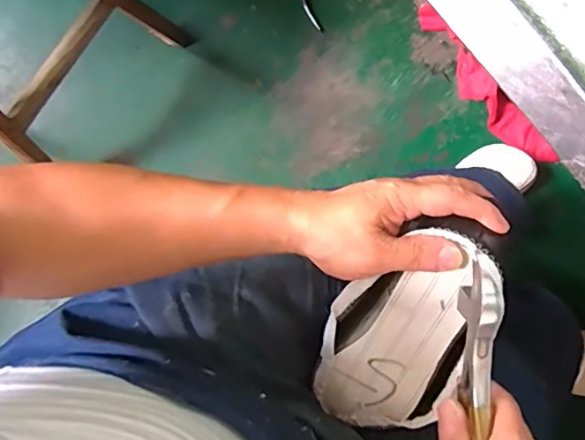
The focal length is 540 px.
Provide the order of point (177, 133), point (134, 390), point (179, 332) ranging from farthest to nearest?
point (177, 133) > point (179, 332) > point (134, 390)

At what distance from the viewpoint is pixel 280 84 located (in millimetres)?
1079

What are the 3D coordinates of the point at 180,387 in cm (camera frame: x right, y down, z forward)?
(-7.4, 11.3, 39.6)

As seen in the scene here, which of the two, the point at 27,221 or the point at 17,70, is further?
the point at 17,70

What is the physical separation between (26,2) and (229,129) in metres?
0.51

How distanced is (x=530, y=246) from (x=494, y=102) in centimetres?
29.3

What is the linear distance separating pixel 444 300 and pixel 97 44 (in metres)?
0.94

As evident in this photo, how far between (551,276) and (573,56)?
2.532ft

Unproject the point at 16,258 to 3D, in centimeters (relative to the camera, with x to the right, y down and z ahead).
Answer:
(-16.7, 2.2, 36.4)

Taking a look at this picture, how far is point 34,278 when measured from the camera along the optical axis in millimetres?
378

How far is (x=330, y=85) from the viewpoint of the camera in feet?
3.48

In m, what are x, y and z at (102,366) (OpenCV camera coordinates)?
(-0.132, 0.102, 0.420)

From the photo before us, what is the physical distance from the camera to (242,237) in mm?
385

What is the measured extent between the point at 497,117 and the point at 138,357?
0.81 m

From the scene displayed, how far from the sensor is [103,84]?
1.15m

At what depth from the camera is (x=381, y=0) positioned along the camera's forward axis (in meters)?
1.06

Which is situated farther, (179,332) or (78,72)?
(78,72)

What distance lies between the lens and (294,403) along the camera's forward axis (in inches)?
18.26

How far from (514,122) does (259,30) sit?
1.778 ft

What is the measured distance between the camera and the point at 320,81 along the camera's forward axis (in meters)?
1.06

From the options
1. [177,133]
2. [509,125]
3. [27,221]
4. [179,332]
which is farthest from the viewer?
[177,133]

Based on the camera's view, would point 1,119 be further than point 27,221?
Yes

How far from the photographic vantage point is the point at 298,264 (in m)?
0.48
